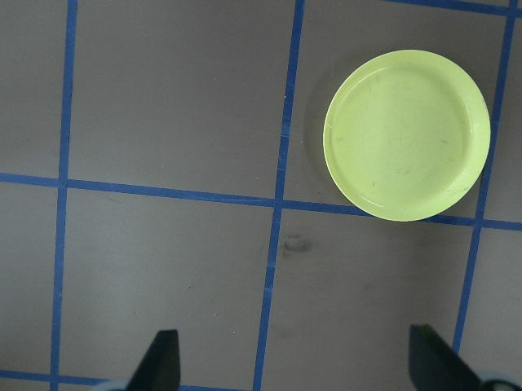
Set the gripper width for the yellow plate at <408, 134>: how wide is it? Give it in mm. 187mm or so.
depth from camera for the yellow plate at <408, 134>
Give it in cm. 42.6cm or so.
